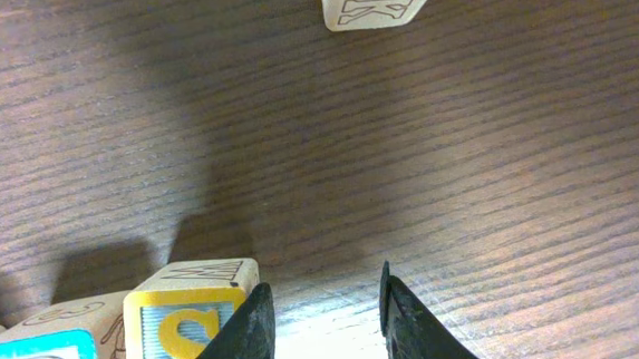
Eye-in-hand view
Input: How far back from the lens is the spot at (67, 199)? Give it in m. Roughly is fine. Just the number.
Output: 0.11
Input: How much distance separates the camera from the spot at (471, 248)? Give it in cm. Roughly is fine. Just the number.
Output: 12
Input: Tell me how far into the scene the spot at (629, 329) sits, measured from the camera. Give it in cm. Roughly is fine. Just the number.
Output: 13
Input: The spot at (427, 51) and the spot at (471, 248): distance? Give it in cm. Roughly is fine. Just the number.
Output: 7
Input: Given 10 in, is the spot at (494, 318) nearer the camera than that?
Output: yes
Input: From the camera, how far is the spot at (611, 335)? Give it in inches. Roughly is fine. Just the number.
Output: 5
